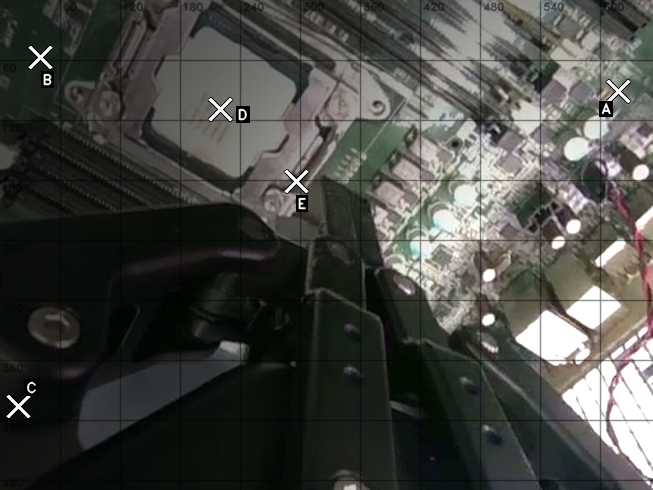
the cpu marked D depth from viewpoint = 20.7 cm
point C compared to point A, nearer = Point C
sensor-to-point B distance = 20.6 cm
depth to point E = 22.4 cm
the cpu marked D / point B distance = 6.9 cm
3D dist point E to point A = 11.9 cm
